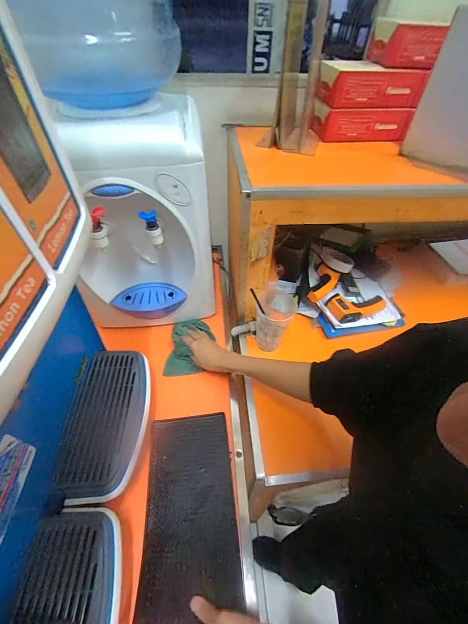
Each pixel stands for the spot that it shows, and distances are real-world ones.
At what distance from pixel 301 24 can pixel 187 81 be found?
9.85 inches

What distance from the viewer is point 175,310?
68.8 cm

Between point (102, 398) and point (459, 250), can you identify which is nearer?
point (102, 398)

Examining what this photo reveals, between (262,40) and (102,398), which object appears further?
(262,40)

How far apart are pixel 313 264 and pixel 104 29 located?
0.606 meters

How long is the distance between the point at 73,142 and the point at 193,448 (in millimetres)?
549

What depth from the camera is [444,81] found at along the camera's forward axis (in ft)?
1.614

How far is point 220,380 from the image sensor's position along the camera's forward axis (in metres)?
0.626

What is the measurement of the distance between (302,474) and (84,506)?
0.358 metres

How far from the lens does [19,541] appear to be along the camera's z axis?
35.6cm

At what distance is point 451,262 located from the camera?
86.7cm

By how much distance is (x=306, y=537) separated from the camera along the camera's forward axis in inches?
16.32

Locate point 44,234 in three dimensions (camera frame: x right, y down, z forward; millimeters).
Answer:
(-172, -70, 255)

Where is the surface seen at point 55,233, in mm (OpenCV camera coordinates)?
(-173, -76, 271)

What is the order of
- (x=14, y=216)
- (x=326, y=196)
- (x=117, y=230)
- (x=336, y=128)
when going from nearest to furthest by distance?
1. (x=14, y=216)
2. (x=326, y=196)
3. (x=117, y=230)
4. (x=336, y=128)

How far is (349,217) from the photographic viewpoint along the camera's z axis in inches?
20.44

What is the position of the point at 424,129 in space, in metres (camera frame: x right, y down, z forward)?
(0.380, -0.364, 0.559)

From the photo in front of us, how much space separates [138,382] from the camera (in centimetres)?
54.8

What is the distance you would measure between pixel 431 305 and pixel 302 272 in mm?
434

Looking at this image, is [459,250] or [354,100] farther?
[459,250]

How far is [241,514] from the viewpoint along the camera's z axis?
1.539 feet

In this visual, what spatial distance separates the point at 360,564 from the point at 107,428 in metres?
0.432

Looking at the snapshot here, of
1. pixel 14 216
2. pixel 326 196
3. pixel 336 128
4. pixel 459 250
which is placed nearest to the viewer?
pixel 14 216
